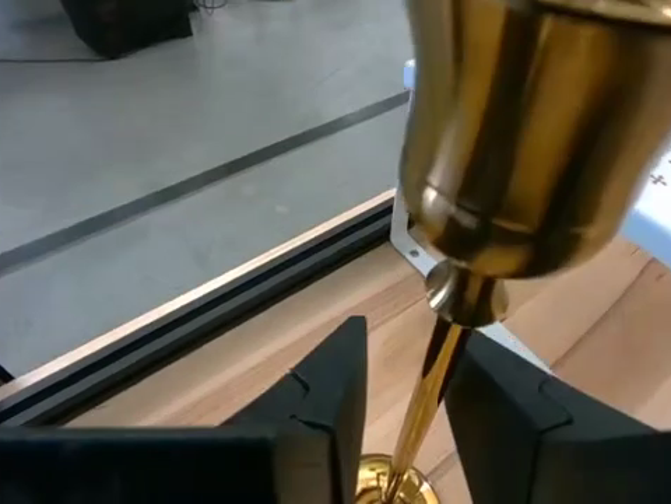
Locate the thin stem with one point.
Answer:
(432,385)

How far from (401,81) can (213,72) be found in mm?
865

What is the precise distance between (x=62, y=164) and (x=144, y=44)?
0.84 metres

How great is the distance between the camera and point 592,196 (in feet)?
0.16

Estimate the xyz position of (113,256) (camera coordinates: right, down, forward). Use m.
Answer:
(-0.671, 0.015, 1.416)

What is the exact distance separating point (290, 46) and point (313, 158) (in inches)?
35.02

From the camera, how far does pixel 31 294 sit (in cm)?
133.2

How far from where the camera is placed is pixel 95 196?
1.58 m

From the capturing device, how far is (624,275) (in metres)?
0.31

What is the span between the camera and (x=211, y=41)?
2294mm

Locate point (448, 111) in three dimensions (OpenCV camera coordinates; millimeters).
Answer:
(13, -16, 51)

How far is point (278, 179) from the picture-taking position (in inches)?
64.34

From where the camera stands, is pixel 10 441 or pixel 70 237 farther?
pixel 70 237

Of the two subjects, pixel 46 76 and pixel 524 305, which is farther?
pixel 46 76

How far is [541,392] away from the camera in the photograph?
2.59 inches

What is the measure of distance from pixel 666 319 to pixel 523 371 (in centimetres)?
28.5

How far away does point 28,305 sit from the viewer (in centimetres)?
130.7

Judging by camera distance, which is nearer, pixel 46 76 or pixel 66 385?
pixel 66 385
